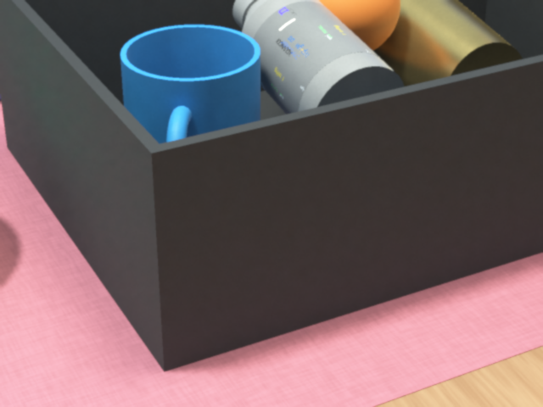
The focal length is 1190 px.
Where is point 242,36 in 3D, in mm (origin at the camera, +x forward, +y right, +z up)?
(664, -16, 93)

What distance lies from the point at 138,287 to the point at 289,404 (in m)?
0.09

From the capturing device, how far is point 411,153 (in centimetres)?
58.4

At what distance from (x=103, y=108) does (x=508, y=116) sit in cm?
20.4

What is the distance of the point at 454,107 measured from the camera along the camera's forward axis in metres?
0.58

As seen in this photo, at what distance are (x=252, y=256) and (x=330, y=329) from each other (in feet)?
0.22

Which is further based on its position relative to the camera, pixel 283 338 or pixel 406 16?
pixel 406 16

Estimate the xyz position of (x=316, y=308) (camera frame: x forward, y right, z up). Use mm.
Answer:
(603, 23, -53)

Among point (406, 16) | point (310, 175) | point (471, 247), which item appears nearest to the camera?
point (310, 175)

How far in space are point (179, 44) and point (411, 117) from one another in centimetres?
16.8

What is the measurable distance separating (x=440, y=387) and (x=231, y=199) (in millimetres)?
135

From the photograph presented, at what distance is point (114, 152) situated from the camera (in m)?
0.56

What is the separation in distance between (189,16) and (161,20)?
0.065ft

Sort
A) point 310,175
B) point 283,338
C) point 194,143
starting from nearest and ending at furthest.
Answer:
point 194,143
point 310,175
point 283,338

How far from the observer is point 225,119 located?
2.069 feet

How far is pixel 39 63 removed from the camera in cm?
64.7

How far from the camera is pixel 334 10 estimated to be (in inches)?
28.08

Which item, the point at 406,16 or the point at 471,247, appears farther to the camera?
the point at 406,16

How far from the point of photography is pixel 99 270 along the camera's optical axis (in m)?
0.64

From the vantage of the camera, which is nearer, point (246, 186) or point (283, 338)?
point (246, 186)

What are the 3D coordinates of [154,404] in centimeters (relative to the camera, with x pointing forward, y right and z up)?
(55.4, -5.4, -9.4)

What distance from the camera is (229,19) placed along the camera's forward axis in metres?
0.80

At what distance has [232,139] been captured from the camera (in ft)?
1.74
